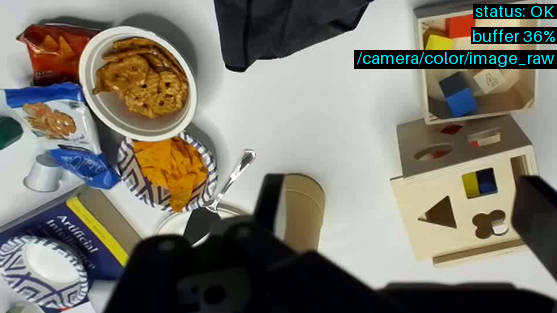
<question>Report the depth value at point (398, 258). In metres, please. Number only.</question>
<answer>0.703</answer>
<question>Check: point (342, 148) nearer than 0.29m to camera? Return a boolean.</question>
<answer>false</answer>
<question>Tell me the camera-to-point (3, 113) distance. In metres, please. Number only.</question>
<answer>0.709</answer>
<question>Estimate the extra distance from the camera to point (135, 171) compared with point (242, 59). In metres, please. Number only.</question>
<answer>0.124</answer>
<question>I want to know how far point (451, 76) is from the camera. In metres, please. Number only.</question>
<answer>0.520</answer>
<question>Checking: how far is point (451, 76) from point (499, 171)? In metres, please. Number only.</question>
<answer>0.134</answer>
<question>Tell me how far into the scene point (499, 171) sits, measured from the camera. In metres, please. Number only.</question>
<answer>0.468</answer>
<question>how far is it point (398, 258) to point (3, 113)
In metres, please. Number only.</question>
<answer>0.672</answer>
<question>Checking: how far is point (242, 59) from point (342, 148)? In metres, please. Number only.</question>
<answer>0.195</answer>
